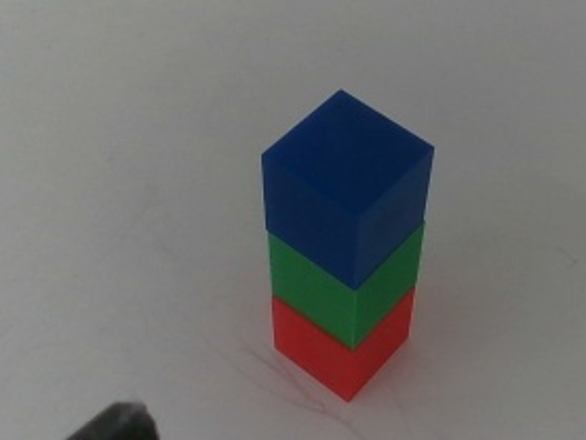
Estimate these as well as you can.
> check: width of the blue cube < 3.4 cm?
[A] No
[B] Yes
A
